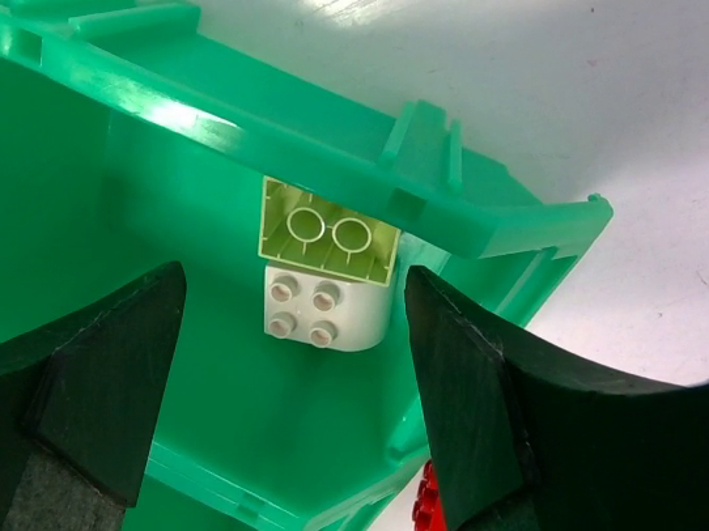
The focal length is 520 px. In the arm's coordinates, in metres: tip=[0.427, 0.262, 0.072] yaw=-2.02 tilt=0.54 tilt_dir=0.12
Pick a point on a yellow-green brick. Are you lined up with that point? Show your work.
Yellow-green brick: pixel (326, 232)
Going straight down, the gripper lands at: (322, 235)
Gap right in the image ≈ 0.001 m
Gap up in the image ≈ 0.000 m
Image right, in the arm's axes = (cos(yaw), sin(yaw)) = (cos(-2.02), sin(-2.02)) = (-0.434, -0.901)
Image up, in the arm's axes = (-sin(yaw), cos(yaw)) = (0.901, -0.434)
Move = gap right · image right + gap up · image up = 0.001 · (-0.434, -0.901) + 0.000 · (0.901, -0.434) = (0.000, -0.001) m
Goal = tip + move = (0.427, 0.262) + (0.000, -0.001) = (0.427, 0.261) m
Length of the move = √(0.000² + (-0.001)²) = 0.001 m
Lined up (within 0.02 m)? 0.001 < 0.02, so yes
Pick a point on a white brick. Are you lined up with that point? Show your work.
White brick: pixel (321, 310)
Going straight down, the gripper lands at: (322, 235)
Gap right in the image ≈ -0.001 m
Gap up in the image ≈ -0.030 m
Image right, in the arm's axes = (cos(yaw), sin(yaw)) = (cos(-2.02), sin(-2.02)) = (-0.434, -0.901)
Image up, in the arm's axes = (-sin(yaw), cos(yaw)) = (0.901, -0.434)
Move = gap right · image right + gap up · image up = -0.001 · (-0.434, -0.901) + (-0.030) · (0.901, -0.434) = (-0.027, 0.014) m
Goal = tip + move = (0.427, 0.262) + (-0.027, 0.014) = (0.400, 0.276) m
Length of the move = √((-0.027)² + 0.014²) = 0.030 m
Lined up (within 0.02 m)? 0.030 ≥ 0.02, so no
